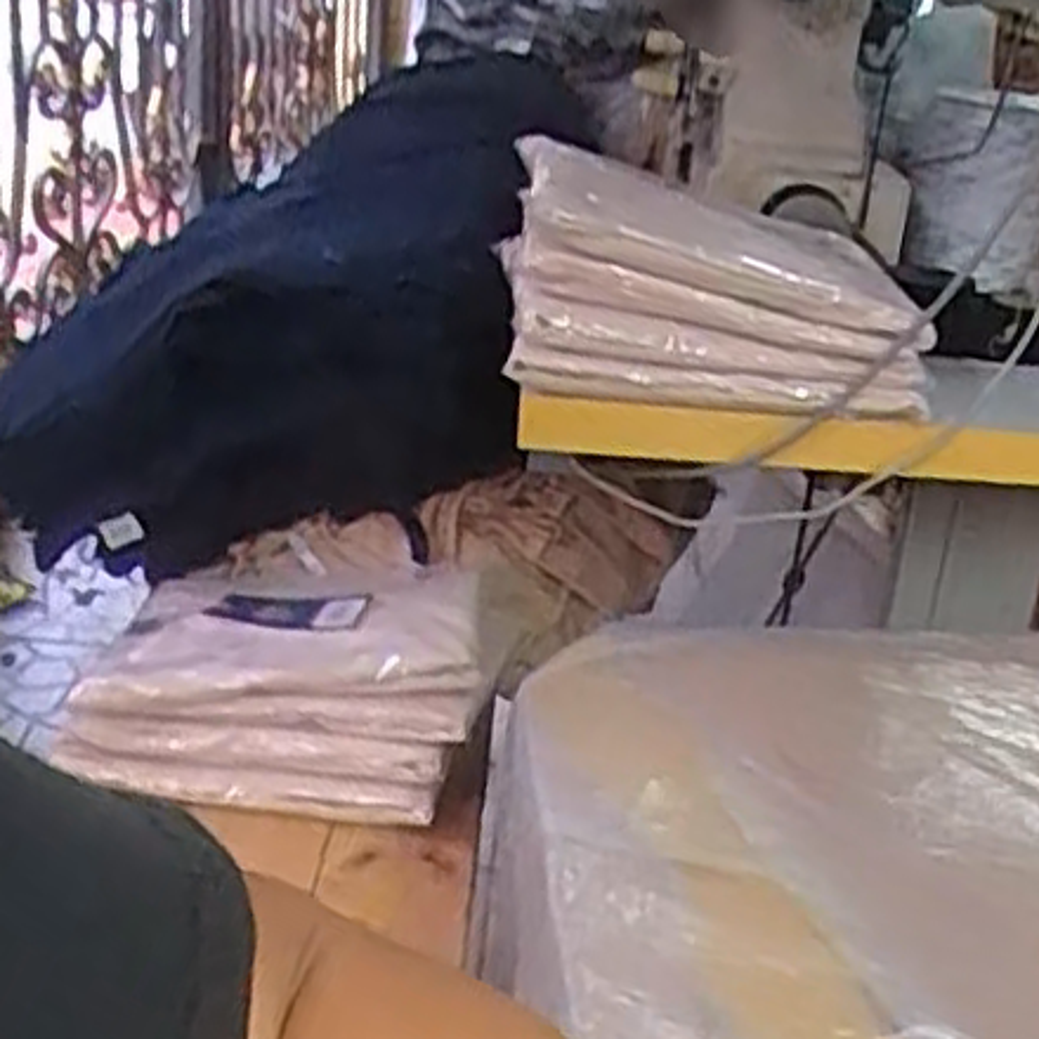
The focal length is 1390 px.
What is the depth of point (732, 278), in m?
0.87
